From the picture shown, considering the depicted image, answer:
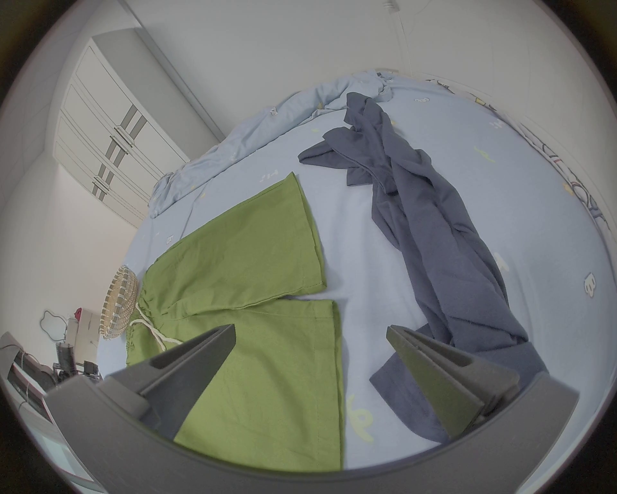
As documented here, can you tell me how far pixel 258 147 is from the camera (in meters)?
0.537

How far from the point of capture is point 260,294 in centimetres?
20.2

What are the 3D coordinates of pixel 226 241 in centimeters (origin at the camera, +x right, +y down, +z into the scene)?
(-15.3, -1.1, 29.1)

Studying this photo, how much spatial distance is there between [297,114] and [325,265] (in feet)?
1.922

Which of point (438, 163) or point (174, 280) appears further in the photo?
point (174, 280)

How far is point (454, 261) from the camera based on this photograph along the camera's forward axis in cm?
11.6

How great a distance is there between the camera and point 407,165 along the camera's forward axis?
0.175 m

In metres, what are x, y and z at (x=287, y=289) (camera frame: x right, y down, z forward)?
(-0.025, 0.049, 0.191)

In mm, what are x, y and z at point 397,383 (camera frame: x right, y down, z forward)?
(77, 117, 107)

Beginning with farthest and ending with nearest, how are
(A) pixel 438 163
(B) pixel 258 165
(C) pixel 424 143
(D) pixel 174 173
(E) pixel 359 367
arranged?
(D) pixel 174 173, (B) pixel 258 165, (C) pixel 424 143, (A) pixel 438 163, (E) pixel 359 367

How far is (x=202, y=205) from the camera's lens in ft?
1.535

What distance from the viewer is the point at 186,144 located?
0.969 m

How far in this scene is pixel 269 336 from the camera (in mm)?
176

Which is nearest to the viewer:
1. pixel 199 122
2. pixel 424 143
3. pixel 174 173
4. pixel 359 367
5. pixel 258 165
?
pixel 359 367

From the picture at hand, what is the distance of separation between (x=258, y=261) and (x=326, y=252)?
102 millimetres

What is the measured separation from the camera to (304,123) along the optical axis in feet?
1.711

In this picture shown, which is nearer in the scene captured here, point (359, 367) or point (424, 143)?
point (359, 367)

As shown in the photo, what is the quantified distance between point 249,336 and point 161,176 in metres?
1.646

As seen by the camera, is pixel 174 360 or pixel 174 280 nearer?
pixel 174 360

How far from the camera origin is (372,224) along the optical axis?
0.211 m

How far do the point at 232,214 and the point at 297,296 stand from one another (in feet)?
0.707

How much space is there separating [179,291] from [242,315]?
169mm

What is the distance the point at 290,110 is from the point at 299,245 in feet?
1.870
